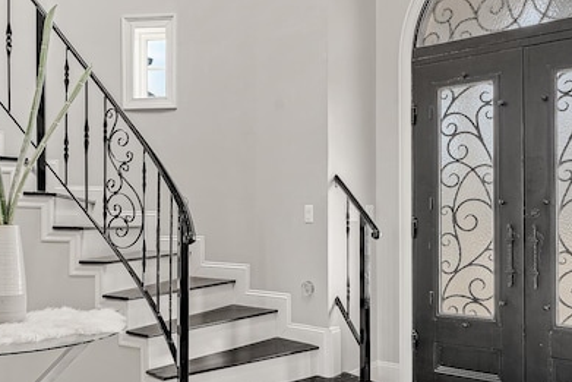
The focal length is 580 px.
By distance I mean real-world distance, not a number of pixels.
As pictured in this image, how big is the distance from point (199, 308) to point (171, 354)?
87 cm

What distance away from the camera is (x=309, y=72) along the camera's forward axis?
396 centimetres

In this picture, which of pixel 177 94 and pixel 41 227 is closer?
pixel 41 227

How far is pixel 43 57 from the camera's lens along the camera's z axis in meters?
2.62

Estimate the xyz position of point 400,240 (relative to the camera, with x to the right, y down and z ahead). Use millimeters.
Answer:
(827, 364, 4194)

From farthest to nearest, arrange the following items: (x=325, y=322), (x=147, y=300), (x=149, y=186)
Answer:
(x=149, y=186)
(x=325, y=322)
(x=147, y=300)

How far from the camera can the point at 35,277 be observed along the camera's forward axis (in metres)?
3.19

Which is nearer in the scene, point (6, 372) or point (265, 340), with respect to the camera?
point (6, 372)

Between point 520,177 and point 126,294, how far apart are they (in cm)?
254

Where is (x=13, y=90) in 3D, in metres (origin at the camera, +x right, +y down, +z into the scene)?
(-2.03, -0.75, 4.35)

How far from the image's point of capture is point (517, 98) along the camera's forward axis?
3.77m

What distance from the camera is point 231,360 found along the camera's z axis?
129 inches

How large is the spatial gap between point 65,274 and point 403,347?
2.37 metres

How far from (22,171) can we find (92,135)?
1.97 metres

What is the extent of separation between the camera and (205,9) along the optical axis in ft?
14.3

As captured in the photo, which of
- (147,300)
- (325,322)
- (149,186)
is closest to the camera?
(147,300)

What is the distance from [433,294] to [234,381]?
5.26 feet

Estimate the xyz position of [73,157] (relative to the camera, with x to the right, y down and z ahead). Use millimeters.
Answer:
(-1642, -257, 4497)

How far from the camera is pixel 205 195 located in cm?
429

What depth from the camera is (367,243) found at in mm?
3777

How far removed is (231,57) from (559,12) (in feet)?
7.12

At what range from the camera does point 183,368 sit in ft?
9.21

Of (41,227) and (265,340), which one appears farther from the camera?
(265,340)
